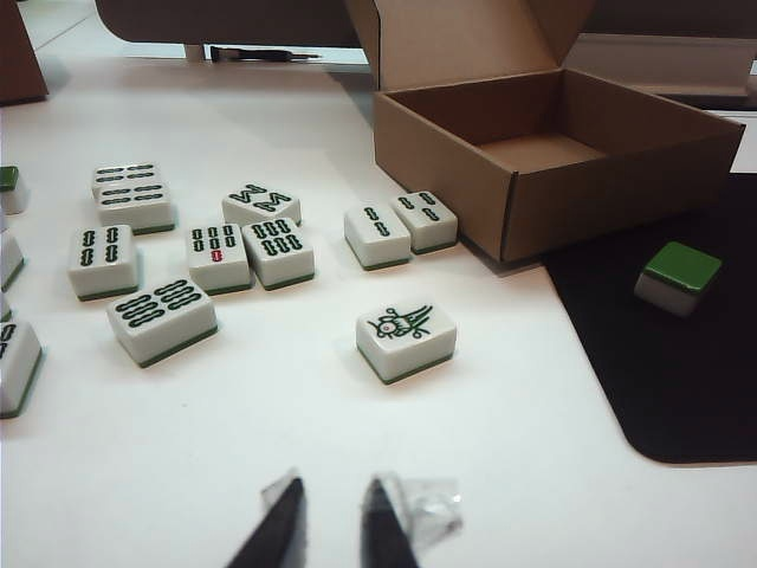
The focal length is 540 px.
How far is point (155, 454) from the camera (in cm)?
23.0
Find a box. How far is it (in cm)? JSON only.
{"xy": [556, 167], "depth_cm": 30.6}
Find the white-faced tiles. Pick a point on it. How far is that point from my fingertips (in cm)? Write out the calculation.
Where the fingertips would meet: at (336, 500), depth: about 9.5 cm
White-faced tiles: at (405, 341), depth: about 26.0 cm
Ahead = object depth - fingertip depth = 26.0 - 9.5 = 16.5 cm
Right of the fingertips: about 1.7 cm
Down from the fingertips: about -1.1 cm
Straight-line distance = sqrt(ahead^2 + right^2 + down^2) = sqrt(16.5^2 + 1.7^2 + (-1.1)^2) = 16.6 cm
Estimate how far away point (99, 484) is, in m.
0.22
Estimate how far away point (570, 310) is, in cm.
31.4
